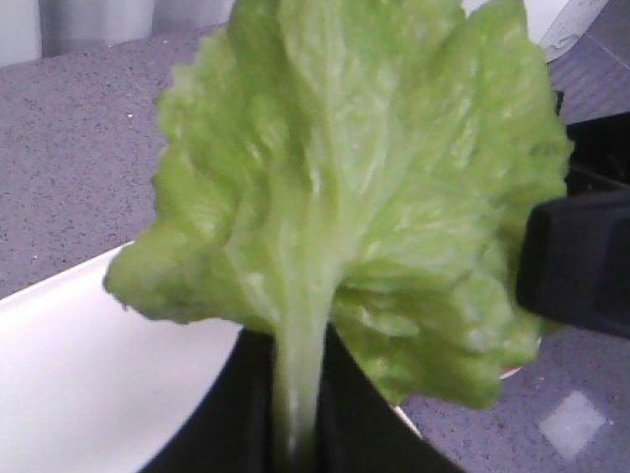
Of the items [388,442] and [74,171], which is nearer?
[388,442]

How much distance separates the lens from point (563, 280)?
0.126 m

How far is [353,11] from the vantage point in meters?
0.110

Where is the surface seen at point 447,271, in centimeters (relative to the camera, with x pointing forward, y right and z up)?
(11.2, 2.4, -0.6)

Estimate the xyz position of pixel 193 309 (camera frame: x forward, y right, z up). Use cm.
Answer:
(10.8, -2.2, -1.3)

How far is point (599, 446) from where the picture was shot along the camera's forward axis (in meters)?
0.492

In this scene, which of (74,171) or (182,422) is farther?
(74,171)

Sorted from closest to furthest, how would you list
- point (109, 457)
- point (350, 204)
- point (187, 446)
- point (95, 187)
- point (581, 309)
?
1. point (187, 446)
2. point (350, 204)
3. point (581, 309)
4. point (109, 457)
5. point (95, 187)

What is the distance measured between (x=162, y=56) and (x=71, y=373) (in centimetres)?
34.1

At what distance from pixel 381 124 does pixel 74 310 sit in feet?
1.191

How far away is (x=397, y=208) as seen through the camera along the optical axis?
0.110m

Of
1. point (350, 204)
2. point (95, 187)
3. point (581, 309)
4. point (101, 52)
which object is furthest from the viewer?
point (101, 52)

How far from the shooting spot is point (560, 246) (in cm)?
12.4

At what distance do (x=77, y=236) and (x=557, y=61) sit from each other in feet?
2.176

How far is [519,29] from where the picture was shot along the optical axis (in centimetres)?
12.8

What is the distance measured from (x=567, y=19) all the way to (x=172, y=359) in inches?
23.31

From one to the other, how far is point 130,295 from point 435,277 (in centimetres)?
5.6

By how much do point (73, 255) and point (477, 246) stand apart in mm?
392

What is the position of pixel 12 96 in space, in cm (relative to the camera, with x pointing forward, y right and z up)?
(51.2, -26.1, 12.1)

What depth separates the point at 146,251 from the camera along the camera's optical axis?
11.0 centimetres

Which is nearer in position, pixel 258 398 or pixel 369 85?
pixel 258 398

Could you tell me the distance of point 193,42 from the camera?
616mm

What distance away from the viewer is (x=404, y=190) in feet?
0.365
